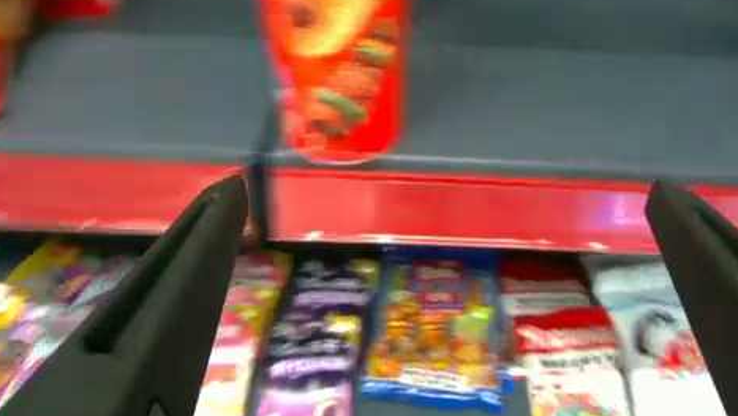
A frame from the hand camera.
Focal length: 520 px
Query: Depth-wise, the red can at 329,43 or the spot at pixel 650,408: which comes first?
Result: The red can at 329,43.
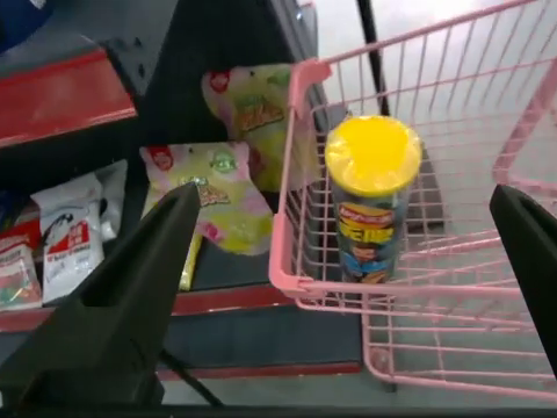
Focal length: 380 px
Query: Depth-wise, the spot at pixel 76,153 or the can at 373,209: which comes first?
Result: The can at 373,209.
